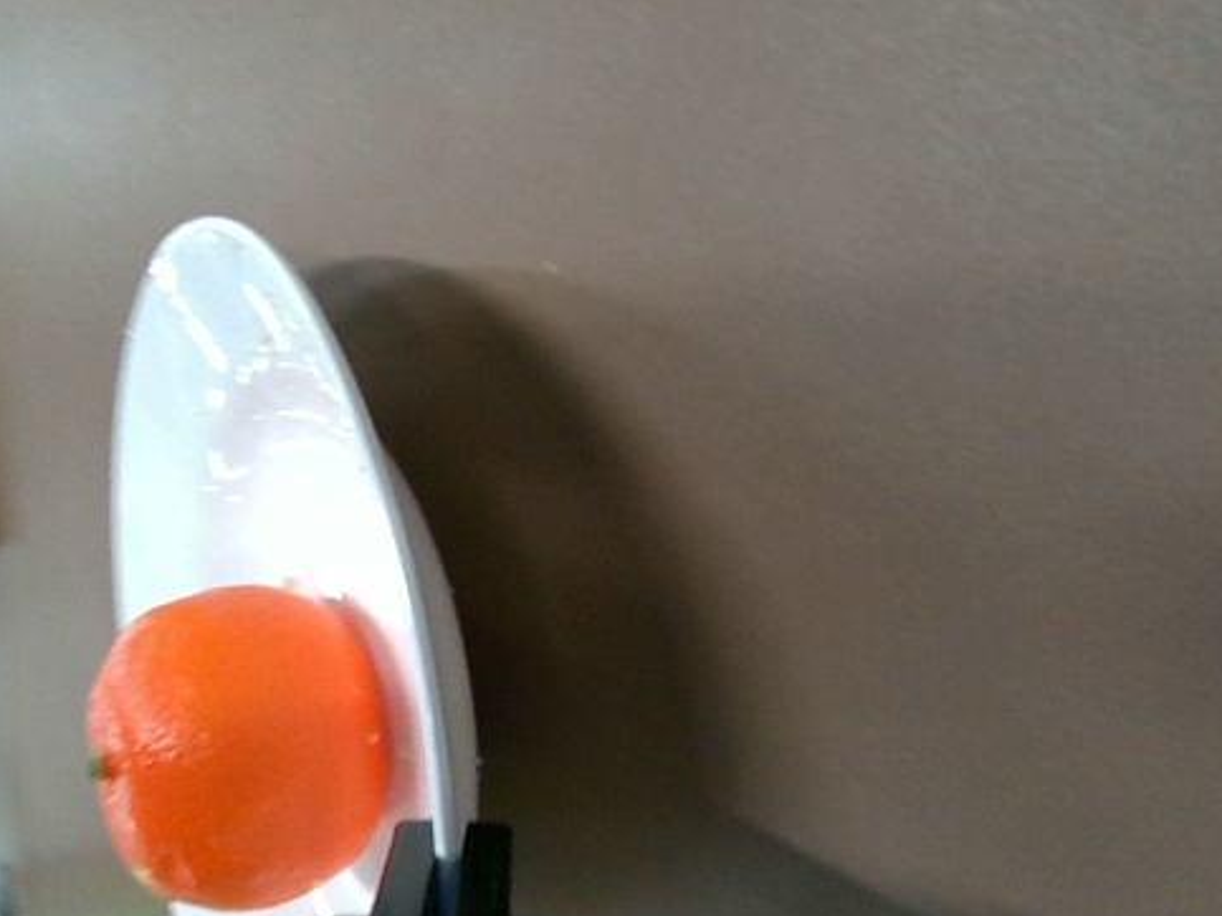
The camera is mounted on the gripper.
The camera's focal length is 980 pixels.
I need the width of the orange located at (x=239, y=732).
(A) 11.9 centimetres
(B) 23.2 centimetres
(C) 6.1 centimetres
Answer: C
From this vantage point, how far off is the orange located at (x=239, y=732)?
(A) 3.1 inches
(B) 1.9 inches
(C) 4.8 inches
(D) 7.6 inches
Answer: D
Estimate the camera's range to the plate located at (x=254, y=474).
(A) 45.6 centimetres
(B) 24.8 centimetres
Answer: B
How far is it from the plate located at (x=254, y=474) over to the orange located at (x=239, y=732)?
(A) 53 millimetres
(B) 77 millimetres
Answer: B
